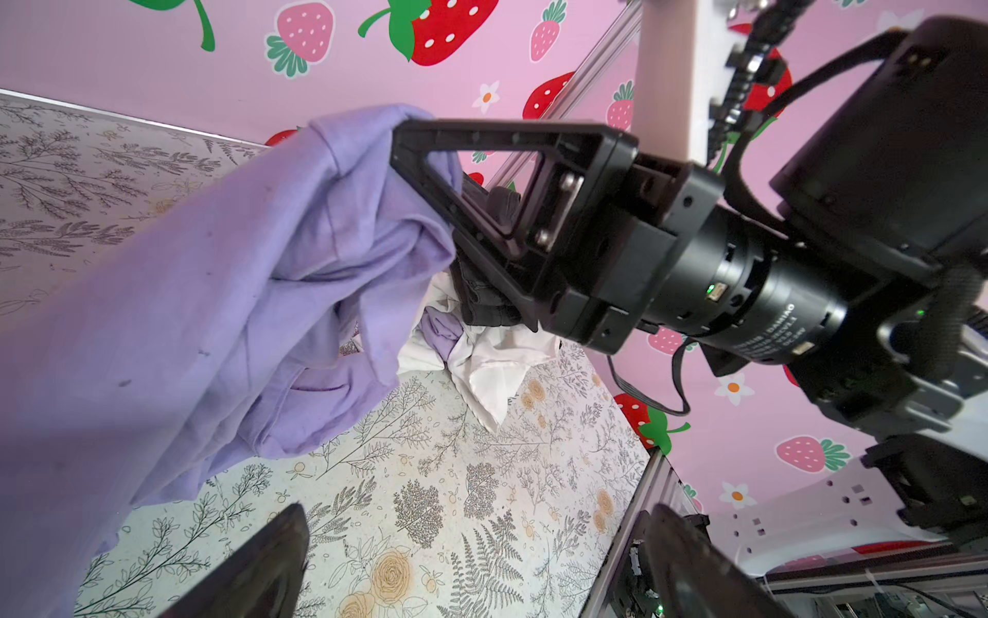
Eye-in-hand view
Operator: From where this photo was taken, how far away is the white cloth at <495, 353>?
Robot: 49.6 centimeters
Operator: Determine whether the white cloth at <495, 353> is positioned to the right of the gripper in the frame.
Robot: yes
